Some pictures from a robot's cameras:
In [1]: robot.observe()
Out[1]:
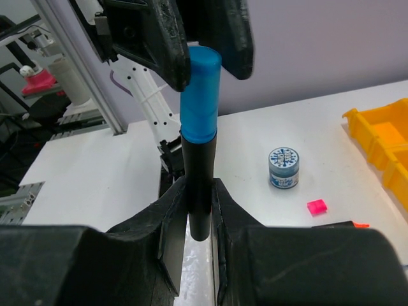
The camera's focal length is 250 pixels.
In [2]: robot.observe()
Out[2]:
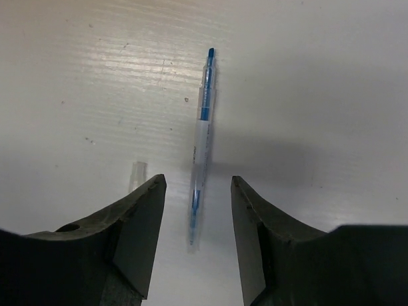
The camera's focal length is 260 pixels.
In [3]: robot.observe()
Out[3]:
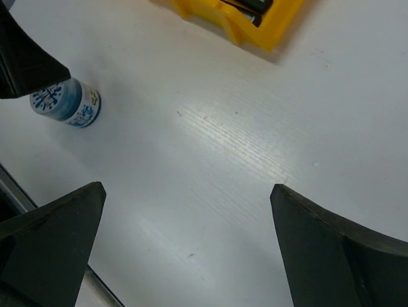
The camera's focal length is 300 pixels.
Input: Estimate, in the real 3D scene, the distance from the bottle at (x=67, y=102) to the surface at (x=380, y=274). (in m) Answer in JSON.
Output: {"answer_m": 0.391}
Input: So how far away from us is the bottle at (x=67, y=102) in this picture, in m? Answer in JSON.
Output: {"answer_m": 0.376}
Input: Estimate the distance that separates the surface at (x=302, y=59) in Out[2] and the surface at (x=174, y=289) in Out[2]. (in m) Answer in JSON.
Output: {"answer_m": 0.196}
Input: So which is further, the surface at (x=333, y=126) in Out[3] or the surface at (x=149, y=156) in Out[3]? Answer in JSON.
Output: {"answer": "surface at (x=149, y=156) in Out[3]"}
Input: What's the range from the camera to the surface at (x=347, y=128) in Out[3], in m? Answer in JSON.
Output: {"answer_m": 0.315}
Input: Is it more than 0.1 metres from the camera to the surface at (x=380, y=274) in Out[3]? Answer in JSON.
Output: {"answer": false}
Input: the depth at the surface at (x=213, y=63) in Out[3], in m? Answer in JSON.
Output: {"answer_m": 0.381}
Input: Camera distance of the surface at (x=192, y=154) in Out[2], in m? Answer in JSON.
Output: {"answer_m": 0.182}
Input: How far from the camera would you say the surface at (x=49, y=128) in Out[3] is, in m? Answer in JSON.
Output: {"answer_m": 0.459}
